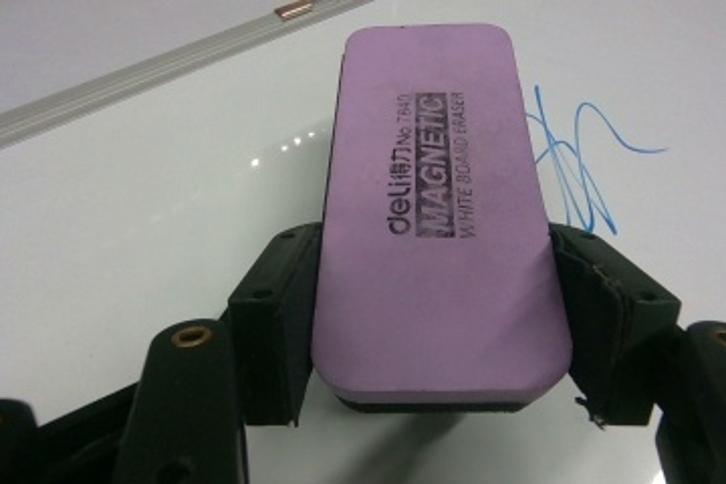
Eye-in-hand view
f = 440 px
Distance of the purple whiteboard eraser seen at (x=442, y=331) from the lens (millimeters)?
It's about 82 millimeters away.
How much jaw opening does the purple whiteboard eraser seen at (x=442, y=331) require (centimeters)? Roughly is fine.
About 5 centimeters across.
